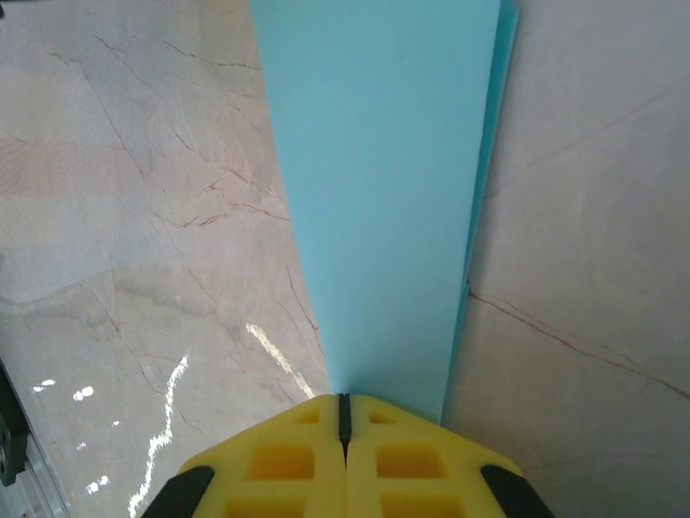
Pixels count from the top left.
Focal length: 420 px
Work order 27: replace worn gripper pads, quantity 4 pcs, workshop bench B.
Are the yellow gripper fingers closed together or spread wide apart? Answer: Closed together
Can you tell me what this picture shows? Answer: A yellow gripper is at the narrow end of a folded turquoise paper object above a glossy, marble-patterned surface.
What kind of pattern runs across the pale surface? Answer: Marble-like reddish-brown veins
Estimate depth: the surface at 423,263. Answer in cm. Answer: 8.0 centimeters
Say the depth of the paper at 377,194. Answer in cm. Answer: 8.3 centimeters
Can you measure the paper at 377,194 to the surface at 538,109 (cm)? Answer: 3.1 centimeters
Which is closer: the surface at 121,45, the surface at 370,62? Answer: the surface at 370,62
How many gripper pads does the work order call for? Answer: 4 pcs
